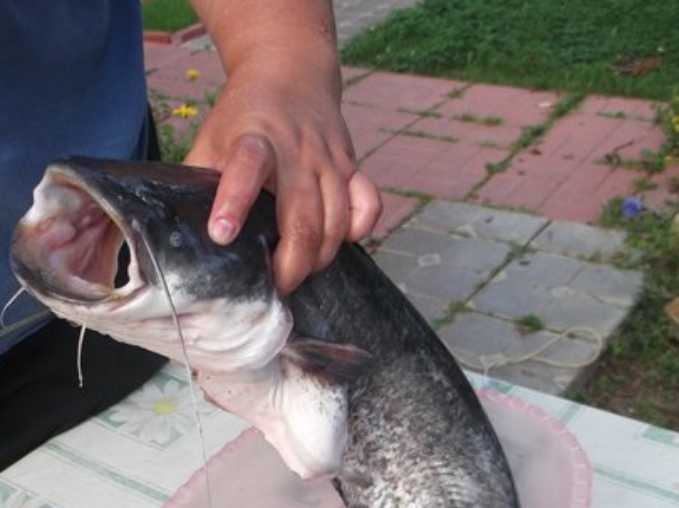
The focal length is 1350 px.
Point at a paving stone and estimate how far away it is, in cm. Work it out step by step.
Position in the image: (513, 346)
Opposite edges: (440, 332), (589, 369)
Span in the image = √((589 - 440)² + (369 - 332)²) = 154 px
Real span ≈ 27.0 cm
Depth = focal length · real span / span in the image = 1350 · 27.0 / 154 = 236.7 cm
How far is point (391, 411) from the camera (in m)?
1.292
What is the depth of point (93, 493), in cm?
153.7
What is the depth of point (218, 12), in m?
1.418
